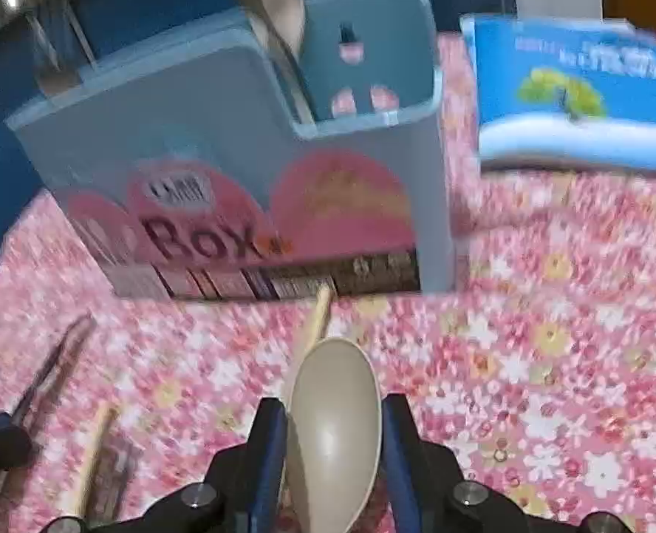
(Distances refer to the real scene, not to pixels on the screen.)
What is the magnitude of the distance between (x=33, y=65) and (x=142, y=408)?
1.823 feet

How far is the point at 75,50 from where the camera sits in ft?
1.677

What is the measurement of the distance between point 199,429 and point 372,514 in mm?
73

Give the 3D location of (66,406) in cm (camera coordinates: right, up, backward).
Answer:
(-12.4, -6.4, -18.2)

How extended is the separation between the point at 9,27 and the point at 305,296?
1.877ft

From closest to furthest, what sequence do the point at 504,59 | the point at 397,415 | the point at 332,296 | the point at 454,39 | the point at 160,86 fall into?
the point at 397,415
the point at 160,86
the point at 332,296
the point at 504,59
the point at 454,39

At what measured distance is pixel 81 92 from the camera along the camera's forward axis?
0.142m

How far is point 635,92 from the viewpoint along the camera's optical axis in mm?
243

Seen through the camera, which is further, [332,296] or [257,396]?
[332,296]

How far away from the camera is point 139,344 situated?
0.198m

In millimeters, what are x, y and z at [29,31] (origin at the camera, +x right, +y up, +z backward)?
(-395, 322, -450)

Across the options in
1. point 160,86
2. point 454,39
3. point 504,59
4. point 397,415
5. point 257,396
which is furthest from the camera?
point 454,39

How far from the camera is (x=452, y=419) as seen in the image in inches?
5.31

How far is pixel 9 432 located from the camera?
5.94 inches

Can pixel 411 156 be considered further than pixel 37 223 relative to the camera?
No

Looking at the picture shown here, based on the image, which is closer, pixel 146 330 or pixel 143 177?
pixel 143 177

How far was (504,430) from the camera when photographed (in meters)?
0.127

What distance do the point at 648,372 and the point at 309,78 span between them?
177 mm

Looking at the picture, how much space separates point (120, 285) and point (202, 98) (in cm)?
13.4

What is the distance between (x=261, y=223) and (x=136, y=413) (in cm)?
9.4

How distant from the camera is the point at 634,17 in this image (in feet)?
2.838

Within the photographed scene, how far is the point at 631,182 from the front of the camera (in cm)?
19.0

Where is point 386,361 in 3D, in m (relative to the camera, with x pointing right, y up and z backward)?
(0.021, -0.033, -0.158)
